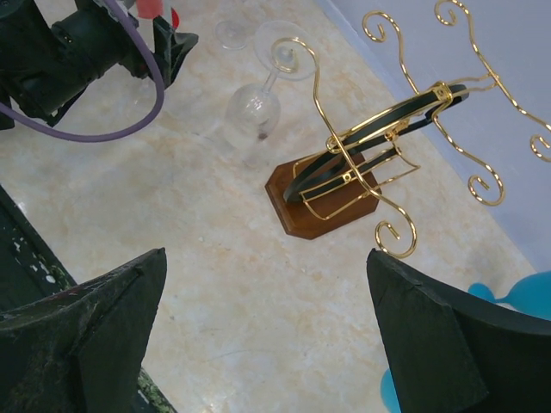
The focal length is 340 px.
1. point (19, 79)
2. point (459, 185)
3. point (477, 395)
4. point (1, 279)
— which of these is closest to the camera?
point (477, 395)

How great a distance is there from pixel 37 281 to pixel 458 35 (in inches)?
30.90

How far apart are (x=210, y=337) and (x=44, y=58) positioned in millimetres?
375

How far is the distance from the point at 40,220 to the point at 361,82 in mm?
642

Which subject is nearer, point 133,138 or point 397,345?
point 397,345

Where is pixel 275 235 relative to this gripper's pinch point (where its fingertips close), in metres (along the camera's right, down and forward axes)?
(0.003, 0.022, 0.400)

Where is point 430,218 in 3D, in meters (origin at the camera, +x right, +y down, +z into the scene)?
(0.312, 0.019, 0.674)

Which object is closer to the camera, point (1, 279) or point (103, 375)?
point (103, 375)

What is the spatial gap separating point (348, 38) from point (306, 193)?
1.423ft

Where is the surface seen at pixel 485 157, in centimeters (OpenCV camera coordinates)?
(44.5, -10.9, 70.9)

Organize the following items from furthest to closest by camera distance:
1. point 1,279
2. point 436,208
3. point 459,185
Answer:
1. point 459,185
2. point 436,208
3. point 1,279

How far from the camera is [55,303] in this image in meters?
0.086

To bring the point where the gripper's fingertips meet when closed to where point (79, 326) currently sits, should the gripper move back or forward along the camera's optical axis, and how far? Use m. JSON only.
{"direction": "back", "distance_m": 0.068}

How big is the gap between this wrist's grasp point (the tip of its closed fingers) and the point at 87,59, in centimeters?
30.2

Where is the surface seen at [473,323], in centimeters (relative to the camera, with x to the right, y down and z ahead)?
(4.3, 2.5, 7.2)

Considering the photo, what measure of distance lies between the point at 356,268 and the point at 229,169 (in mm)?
275

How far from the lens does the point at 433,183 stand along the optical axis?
70.6cm

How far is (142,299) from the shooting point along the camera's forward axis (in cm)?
12.0

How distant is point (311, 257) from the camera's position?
55.8cm

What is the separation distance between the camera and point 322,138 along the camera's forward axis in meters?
0.643

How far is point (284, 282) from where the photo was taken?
53.0 cm

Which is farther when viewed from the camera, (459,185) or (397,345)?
(459,185)

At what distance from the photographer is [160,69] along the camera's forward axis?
37.6 cm

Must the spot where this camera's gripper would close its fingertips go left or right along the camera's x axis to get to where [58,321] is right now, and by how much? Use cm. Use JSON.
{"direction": "left", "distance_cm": 4.4}

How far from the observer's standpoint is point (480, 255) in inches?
27.18

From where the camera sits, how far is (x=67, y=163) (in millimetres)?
476

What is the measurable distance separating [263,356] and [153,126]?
0.391 meters
